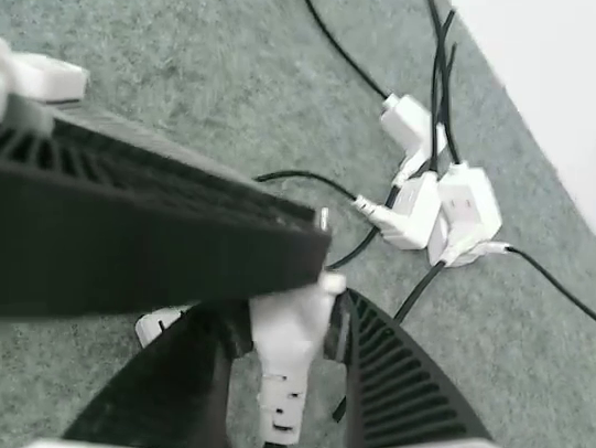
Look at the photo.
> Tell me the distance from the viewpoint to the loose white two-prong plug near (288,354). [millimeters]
123 mm
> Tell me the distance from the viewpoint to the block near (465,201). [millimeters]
340 mm
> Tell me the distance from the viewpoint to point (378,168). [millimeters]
377 mm
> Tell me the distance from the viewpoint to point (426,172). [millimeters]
360 mm
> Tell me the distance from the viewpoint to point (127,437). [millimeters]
78 mm
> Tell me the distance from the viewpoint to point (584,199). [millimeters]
471 mm
